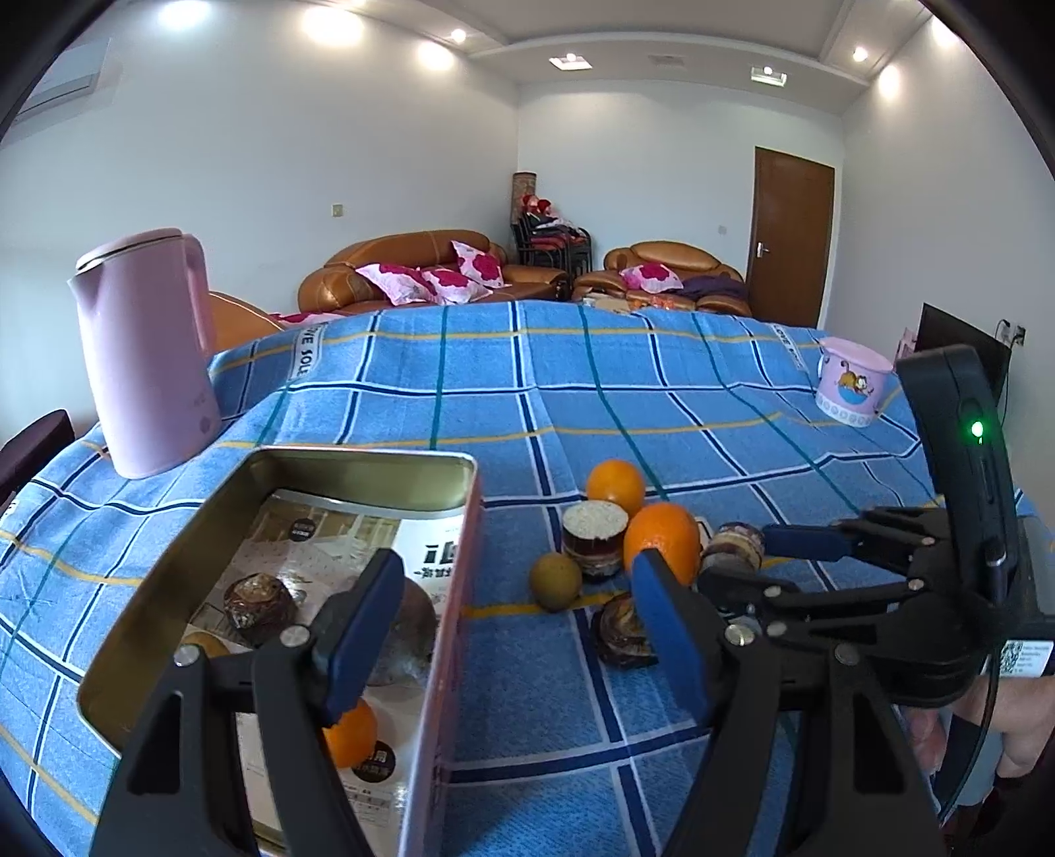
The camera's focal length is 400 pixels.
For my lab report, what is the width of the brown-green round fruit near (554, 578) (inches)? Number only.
1.0

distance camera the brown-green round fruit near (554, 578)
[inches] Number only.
7.0

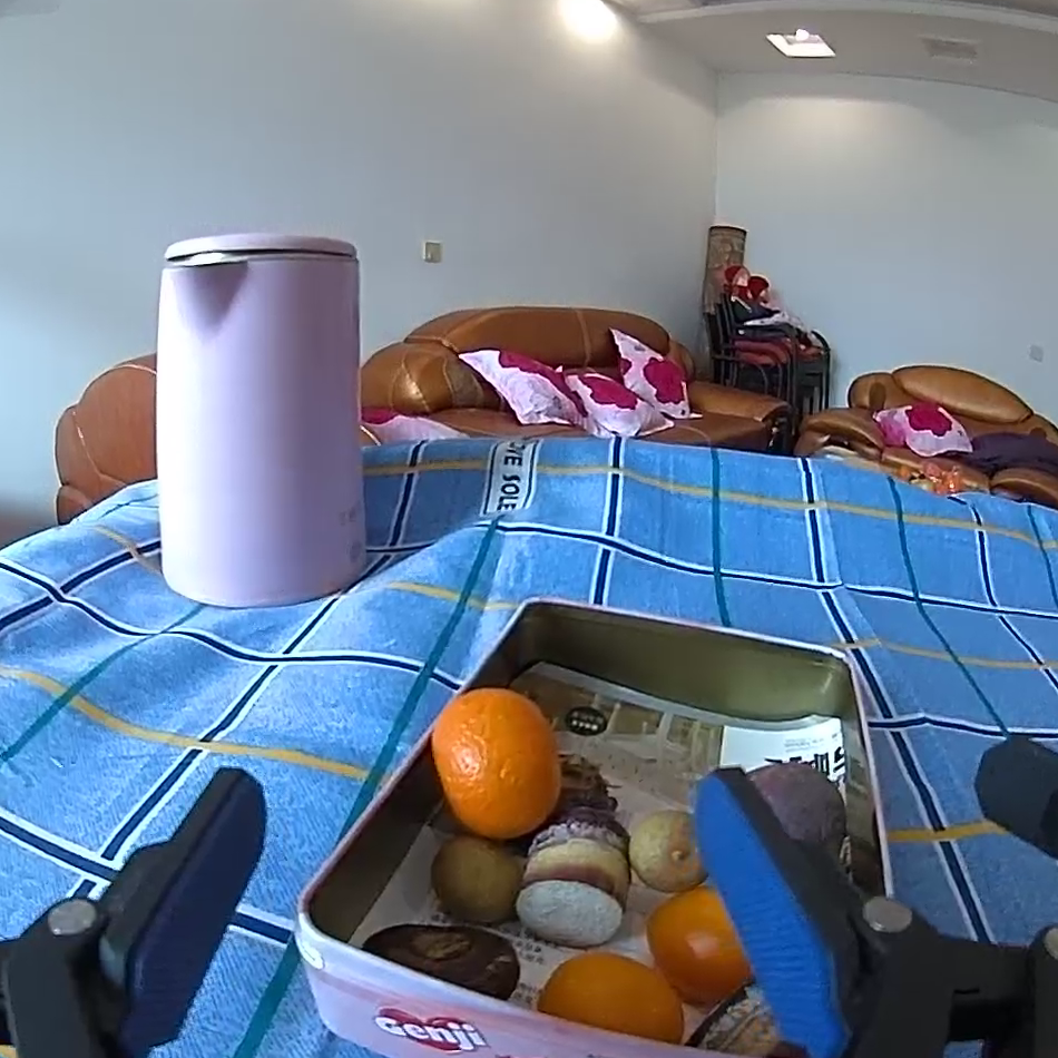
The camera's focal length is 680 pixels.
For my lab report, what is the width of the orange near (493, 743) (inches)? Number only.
1.5

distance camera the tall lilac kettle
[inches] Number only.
13.0

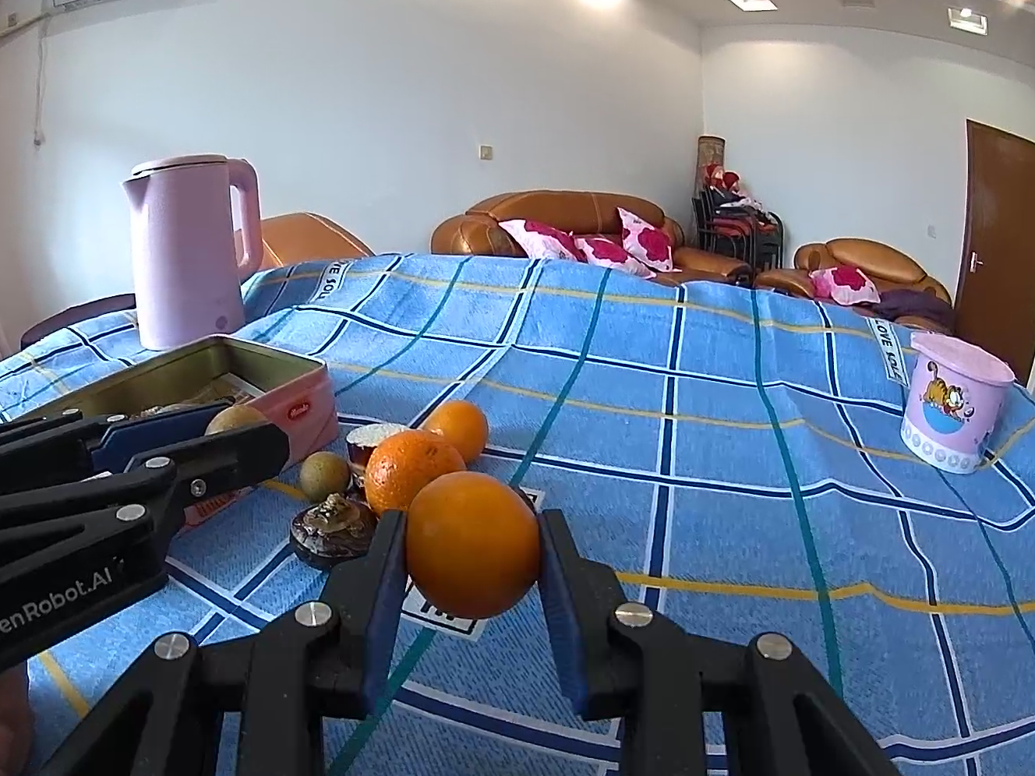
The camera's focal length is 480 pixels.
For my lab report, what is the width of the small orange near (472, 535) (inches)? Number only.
1.2

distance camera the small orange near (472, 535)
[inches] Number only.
4.1

